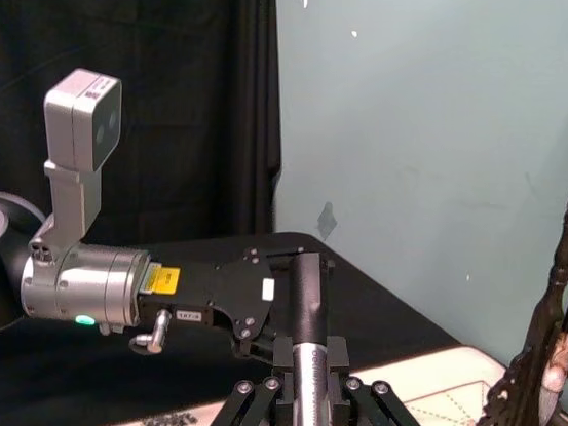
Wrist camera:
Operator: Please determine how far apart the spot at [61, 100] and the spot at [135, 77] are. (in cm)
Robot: 66.1
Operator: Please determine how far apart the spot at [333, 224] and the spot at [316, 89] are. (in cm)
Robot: 26.5
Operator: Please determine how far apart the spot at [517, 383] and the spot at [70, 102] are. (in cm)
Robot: 34.5
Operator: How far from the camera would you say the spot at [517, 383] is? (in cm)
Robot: 29.1
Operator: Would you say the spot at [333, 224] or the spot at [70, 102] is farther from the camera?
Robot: spot at [333, 224]
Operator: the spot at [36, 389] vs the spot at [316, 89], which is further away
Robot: spot at [316, 89]
